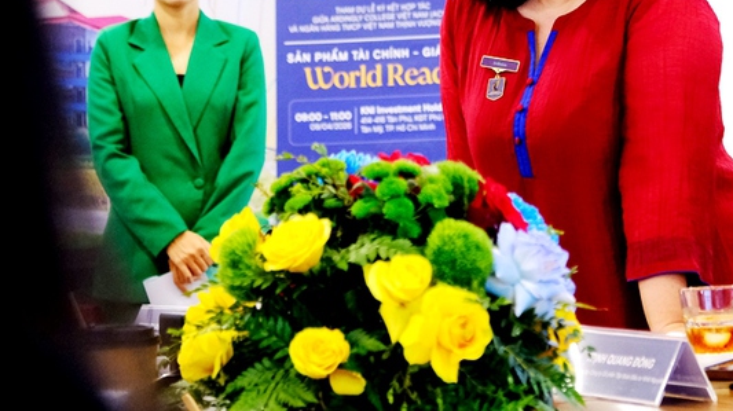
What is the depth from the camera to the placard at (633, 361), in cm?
317.3
